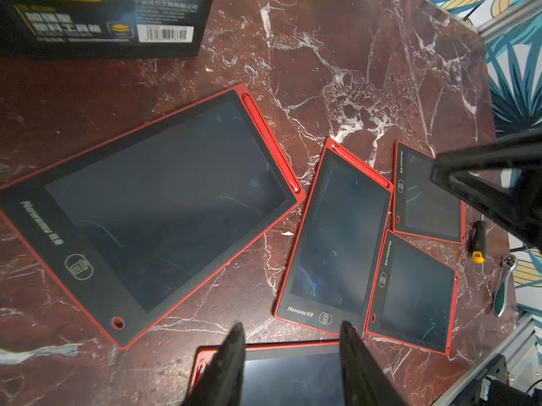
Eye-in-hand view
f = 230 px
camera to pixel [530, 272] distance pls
55 cm
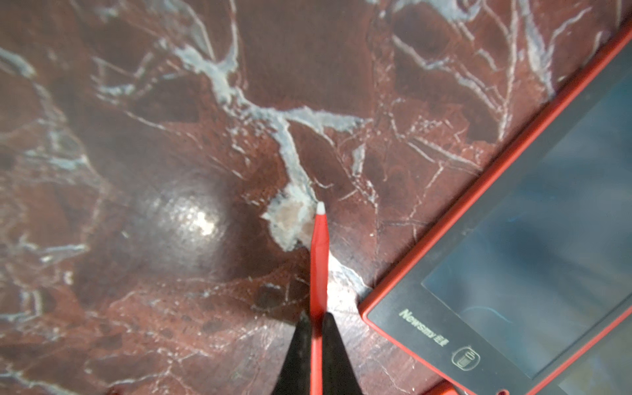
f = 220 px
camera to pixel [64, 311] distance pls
8 cm
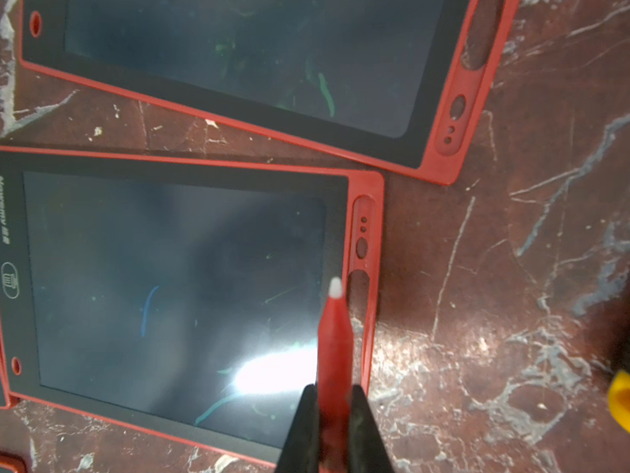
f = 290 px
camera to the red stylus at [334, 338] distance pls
7 cm
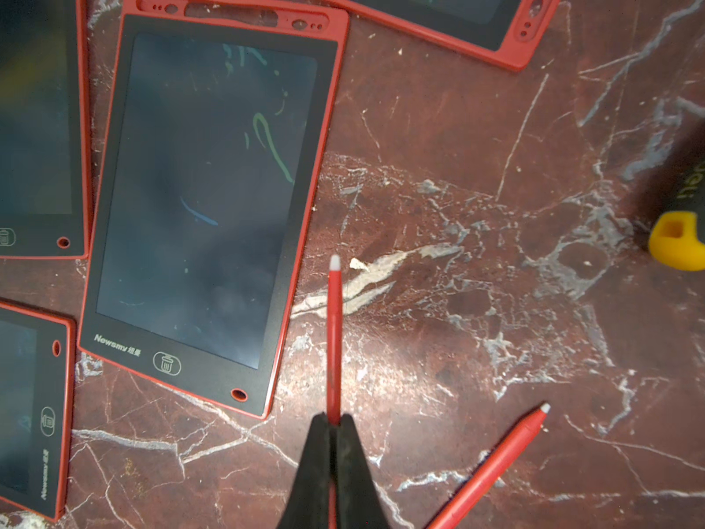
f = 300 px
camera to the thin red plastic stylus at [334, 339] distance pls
9 cm
